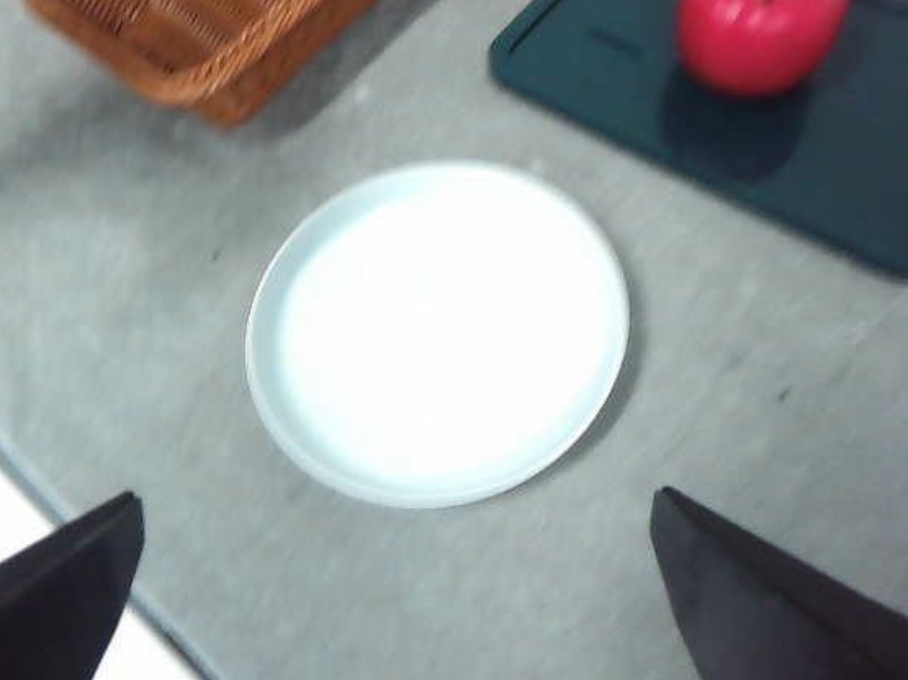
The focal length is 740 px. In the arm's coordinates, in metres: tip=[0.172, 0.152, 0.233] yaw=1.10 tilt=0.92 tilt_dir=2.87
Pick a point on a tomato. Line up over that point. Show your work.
Tomato: pixel (763, 17)
Going straight down, the gripper lands at: (523, 663)
Error right in the image ≈ 0.138 m
Error up in the image ≈ 0.265 m
Image right, in the arm's axes = (cos(yaw), sin(yaw)) = (cos(1.10), sin(1.10)) = (0.454, 0.891)
Image up, in the arm's axes = (-sin(yaw), cos(yaw)) = (-0.891, 0.454)
Move = error right × image right + error up × image up = 0.138 × (0.454, 0.891) + 0.265 × (-0.891, 0.454) = (-0.173, 0.243) m
New position = tip + move = (0.172, 0.152) + (-0.173, 0.243) = (-0.001, 0.395) m
Length of the move = √((-0.173)² + 0.243²) = 0.298 m
Lined up already (within 0.02 m)? 0.298 ≥ 0.02, so no
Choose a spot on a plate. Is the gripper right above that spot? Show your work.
Plate: pixel (436, 332)
Going straight down, the gripper lands at: (523, 663)
Error right in the image ≈ -0.030 m
Error up in the image ≈ 0.152 m
Image right, in the arm's axes = (cos(yaw), sin(yaw)) = (cos(1.10), sin(1.10)) = (0.454, 0.891)
Image up, in the arm's axes = (-sin(yaw), cos(yaw)) = (-0.891, 0.454)
Move = error right × image right + error up × image up = -0.030 × (0.454, 0.891) + 0.152 × (-0.891, 0.454) = (-0.149, 0.042) m
New position = tip + move = (0.172, 0.152) + (-0.149, 0.042) = (0.023, 0.194) m
Length of the move = √((-0.149)² + 0.042²) = 0.155 m
Lined up (within 0.02 m)? 0.155 ≥ 0.02, so no
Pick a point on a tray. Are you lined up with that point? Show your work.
Tray: pixel (827, 143)
Going straight down, the gripper lands at: (523, 663)
Error right in the image ≈ 0.171 m
Error up in the image ≈ 0.237 m
Image right, in the arm's axes = (cos(yaw), sin(yaw)) = (cos(1.10), sin(1.10)) = (0.454, 0.891)
Image up, in the arm's axes = (-sin(yaw), cos(yaw)) = (-0.891, 0.454)
Move = error right × image right + error up × image up = 0.171 × (0.454, 0.891) + 0.237 × (-0.891, 0.454) = (-0.134, 0.260) m
New position = tip + move = (0.172, 0.152) + (-0.134, 0.260) = (0.038, 0.412) m
Length of the move = √((-0.134)² + 0.260²) = 0.292 m
Lined up (within 0.02 m)? 0.292 ≥ 0.02, so no
